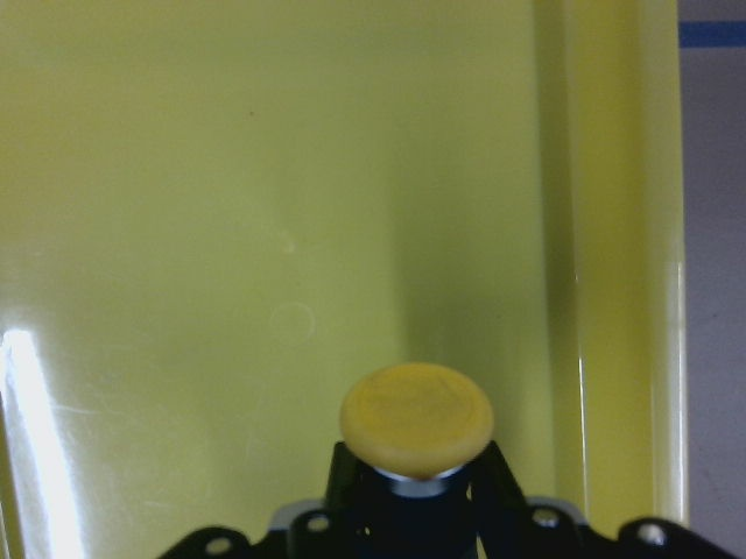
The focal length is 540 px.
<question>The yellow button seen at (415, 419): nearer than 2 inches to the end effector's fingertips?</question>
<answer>yes</answer>
